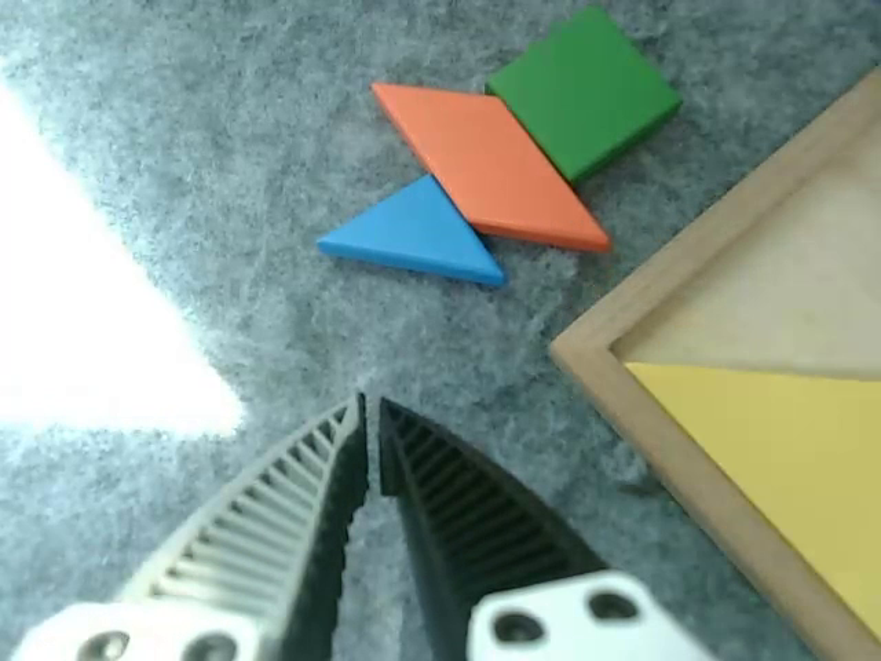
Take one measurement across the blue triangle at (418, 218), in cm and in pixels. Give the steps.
True span ≈ 2.2 cm
Endpoints: (409, 270), (427, 176)
Span in the image = √((427 − 409)² + (270 − 176)²) = 96 px
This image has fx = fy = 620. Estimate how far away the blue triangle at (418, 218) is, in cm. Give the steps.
Distance from the camera = focal length × true span / span in the image = 620 × 2.2 / 96 = 14.2 cm
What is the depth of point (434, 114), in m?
0.146
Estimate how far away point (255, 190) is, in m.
0.151
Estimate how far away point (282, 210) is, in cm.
15.0
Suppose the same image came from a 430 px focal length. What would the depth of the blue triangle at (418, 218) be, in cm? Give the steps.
Distance from the camera = focal length × true span / span in the image = 430 × 2.2 / 96 = 9.9 cm
